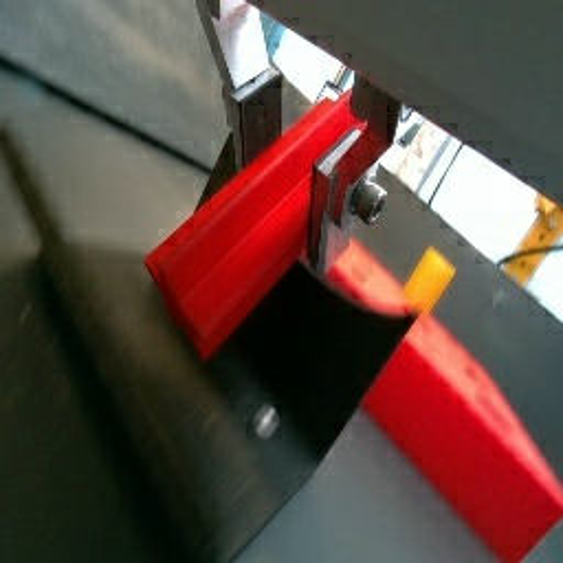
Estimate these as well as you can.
Prompt: From this vantage point, how far off is the spot at pixel 423,319?
Response: about 361 millimeters

Prompt: How far is the spot at pixel 64,168 from where the picture was taken?
Response: about 204 millimeters

Prompt: What is the distance between the camera and the spot at pixel 504,429?
Response: about 233 millimeters

Prompt: depth of the spot at pixel 348,346
Response: about 150 millimeters

Prompt: What is the distance between the camera and the spot at pixel 423,225?
Response: about 552 millimeters

Prompt: Verify: the spot at pixel 47,100 has smaller depth from the camera than the spot at pixel 440,348. Return a boolean.
Response: true

Prompt: How far is the spot at pixel 47,100 from the spot at pixel 423,225?
Response: about 508 millimeters

